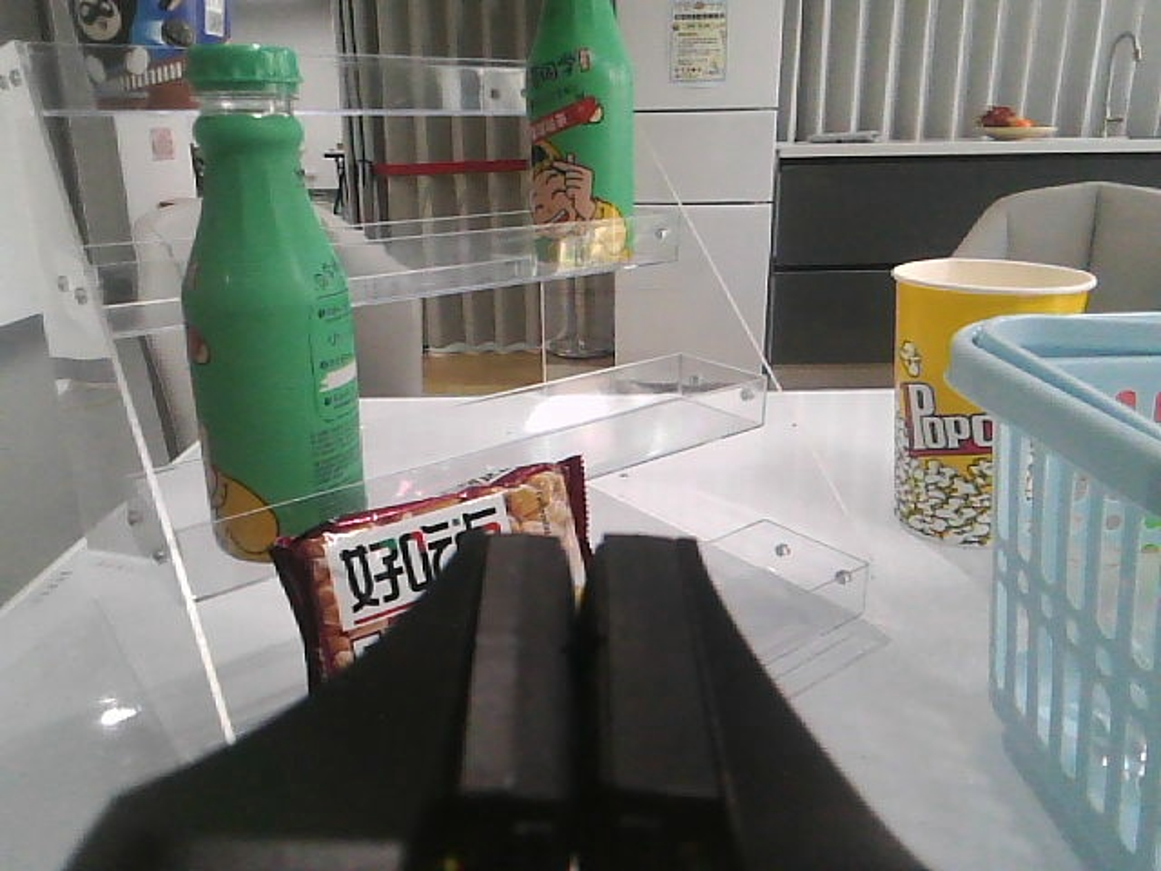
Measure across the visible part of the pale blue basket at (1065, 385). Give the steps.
Real size ~ 20.9 cm
Opposite edges: (1054, 316), (1054, 813)
Size in the image = 813 - 316 = 497 px
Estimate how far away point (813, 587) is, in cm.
55.0
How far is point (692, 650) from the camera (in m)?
0.09
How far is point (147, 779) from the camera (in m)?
0.40
